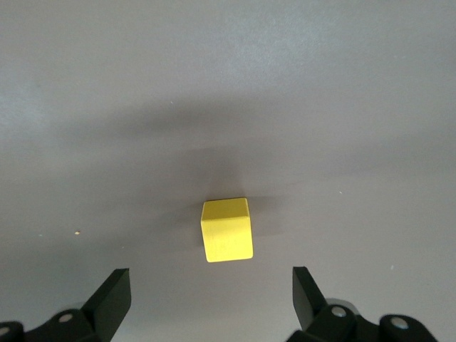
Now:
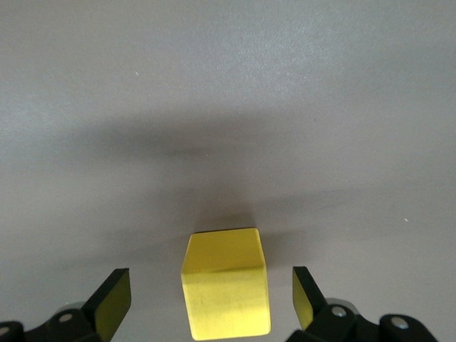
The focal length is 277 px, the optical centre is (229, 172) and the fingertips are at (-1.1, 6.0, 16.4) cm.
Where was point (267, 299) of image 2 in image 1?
[251, 237]
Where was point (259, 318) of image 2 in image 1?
[246, 249]
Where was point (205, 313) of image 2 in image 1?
[214, 245]
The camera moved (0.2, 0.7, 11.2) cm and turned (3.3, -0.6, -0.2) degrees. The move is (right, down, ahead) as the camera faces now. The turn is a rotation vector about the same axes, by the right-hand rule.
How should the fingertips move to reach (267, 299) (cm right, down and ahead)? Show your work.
Same point in image 1: (251, 237)
Lens distortion: small
With the camera's turn undone = (251, 237) rotated by (-3.3, 0.6, 0.2) degrees = (254, 254)
Disparity in y = 254 - 299 = -45 px
Pixels from centre = 254 - 172 = 82 px
Depth = (focal length * move down - pixels from centre * move ahead) / disparity = (277 * 0.7 - 82 * 11.2) / (-45) = (193.9 - 918.4) / (-45) = -724.5 / (-45) = 16.1 cm
Right of the camera = (x - centre x) * depth / focal length = (267 - 229) * 16.1 / 277 = 2.2 cm
Down from the camera = (y - centre y) * depth / focal length = (299 - 172) * 16.1 / 277 = 7.4 cm
Offset = (right, down, depth) - fingertips = (2.2, 7.4, 16.1) - (-1.1, 6.0, 16.4) = (3.3, 1.4, -0.3) cm
Between the fingers? maybe
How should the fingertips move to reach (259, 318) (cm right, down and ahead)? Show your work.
Same point in image 1: (246, 249)
Lens distortion: small
With the camera's turn undone = (246, 249) rotated by (-3.3, 0.6, 0.2) degrees = (249, 267)
Disparity in y = 267 - 318 = -51 px
Pixels from centre = 267 - 172 = 95 px
Depth = (focal length * move down - pixels from centre * move ahead) / disparity = (277 * 0.7 - 95 * 11.2) / (-51) = (193.9 - 1064) / (-51) = -870.1 / (-51) = 17.1 cm
Right of the camera: about 1.9 cm
Down from the camera: about 9.2 cm
Offset = (right, down, depth) - fingertips = (1.9, 9.2, 17.1) - (-1.1, 6.0, 16.4) = (3.0, 3.2, 0.7) cm
Between the fingers? no
